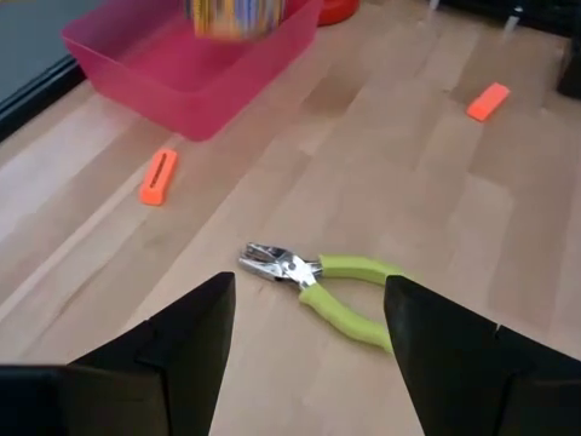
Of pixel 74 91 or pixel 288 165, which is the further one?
pixel 74 91

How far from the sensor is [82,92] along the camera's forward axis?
0.435 metres

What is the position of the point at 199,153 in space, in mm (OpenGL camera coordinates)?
(-92, 65, -391)

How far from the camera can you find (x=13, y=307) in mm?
292

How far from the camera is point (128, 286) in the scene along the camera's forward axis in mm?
307

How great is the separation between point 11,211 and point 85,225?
7.3 cm

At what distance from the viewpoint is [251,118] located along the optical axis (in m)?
0.423

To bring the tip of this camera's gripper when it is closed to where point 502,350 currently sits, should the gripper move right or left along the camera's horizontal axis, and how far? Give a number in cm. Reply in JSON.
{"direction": "right", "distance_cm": 3.0}

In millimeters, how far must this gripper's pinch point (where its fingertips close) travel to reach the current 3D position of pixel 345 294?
210

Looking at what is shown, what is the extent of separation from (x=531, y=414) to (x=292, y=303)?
0.840 feet

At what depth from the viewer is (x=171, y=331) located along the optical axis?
69 millimetres

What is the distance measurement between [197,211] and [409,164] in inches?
8.34

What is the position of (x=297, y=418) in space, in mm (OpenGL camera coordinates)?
(4, -134, -260)

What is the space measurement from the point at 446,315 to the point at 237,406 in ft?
0.728

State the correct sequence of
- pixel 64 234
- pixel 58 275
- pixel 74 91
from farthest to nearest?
pixel 74 91
pixel 64 234
pixel 58 275

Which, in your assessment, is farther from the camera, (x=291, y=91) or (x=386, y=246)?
(x=291, y=91)

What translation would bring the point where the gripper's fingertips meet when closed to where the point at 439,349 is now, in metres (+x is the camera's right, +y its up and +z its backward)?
(0.024, -0.006, 0.032)

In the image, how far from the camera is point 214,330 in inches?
3.25

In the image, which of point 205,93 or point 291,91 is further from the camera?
point 291,91

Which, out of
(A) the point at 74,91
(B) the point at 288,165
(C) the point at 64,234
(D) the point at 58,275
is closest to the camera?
(D) the point at 58,275

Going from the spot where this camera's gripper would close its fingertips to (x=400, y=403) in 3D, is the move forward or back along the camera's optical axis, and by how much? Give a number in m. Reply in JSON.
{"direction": "forward", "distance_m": 0.159}

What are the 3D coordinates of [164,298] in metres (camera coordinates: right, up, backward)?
(-0.099, -0.063, -0.302)

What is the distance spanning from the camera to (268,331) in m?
0.292

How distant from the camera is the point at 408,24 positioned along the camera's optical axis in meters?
0.542

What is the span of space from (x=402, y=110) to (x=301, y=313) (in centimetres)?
26.3

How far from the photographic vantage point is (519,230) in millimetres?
355

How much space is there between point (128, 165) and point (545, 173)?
410 millimetres
